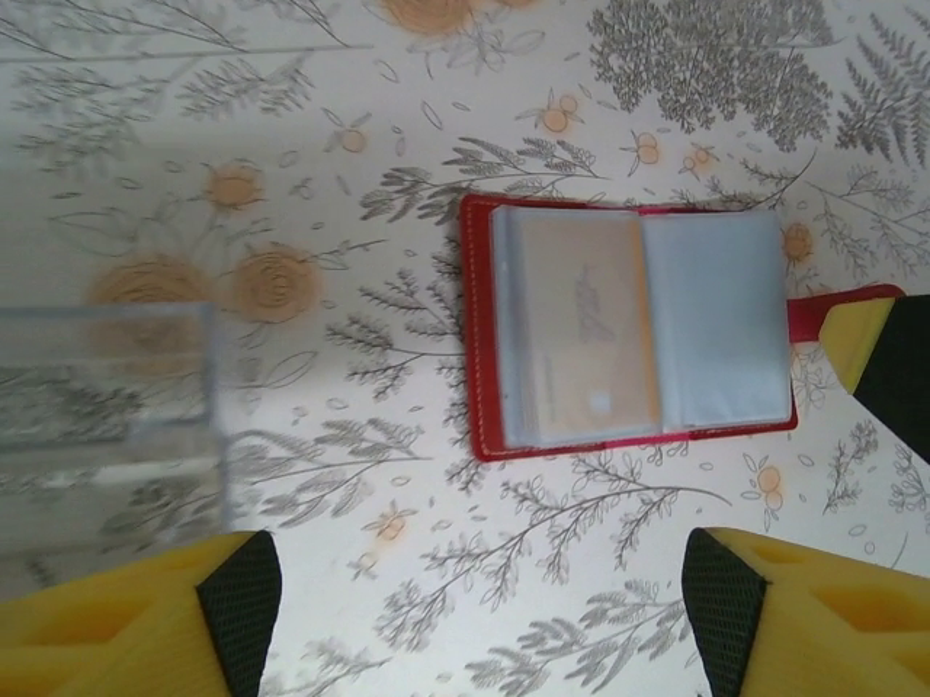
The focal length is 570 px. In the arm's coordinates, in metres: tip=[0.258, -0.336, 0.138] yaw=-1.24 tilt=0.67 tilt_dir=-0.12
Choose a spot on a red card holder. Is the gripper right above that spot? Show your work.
Red card holder: pixel (805, 312)
Spot straight below the gripper: (369, 488)
Error right in the image ≈ 0.205 m
Error up in the image ≈ 0.074 m
Image right, in the arm's axes = (cos(yaw), sin(yaw)) = (cos(-1.24), sin(-1.24)) = (0.325, -0.946)
Image up, in the arm's axes = (-sin(yaw), cos(yaw)) = (0.946, 0.325)
Move = error right · image right + error up · image up = 0.205 · (0.325, -0.946) + 0.074 · (0.946, 0.325) = (0.137, -0.170) m
New position = tip + move = (0.258, -0.336) + (0.137, -0.170) = (0.395, -0.506) m
Distance to move = √(0.137² + (-0.170)²) = 0.218 m
Lined up (within 0.02 m)? 0.218 ≥ 0.02, so no
